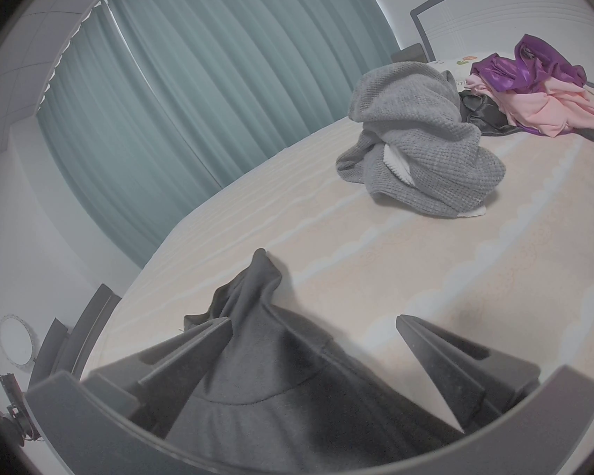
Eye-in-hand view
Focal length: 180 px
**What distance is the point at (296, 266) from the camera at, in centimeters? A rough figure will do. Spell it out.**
eighteen centimetres

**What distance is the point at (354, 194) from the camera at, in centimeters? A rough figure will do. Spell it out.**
twenty-two centimetres

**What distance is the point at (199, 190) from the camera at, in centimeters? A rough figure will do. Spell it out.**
one hundred thirty-four centimetres

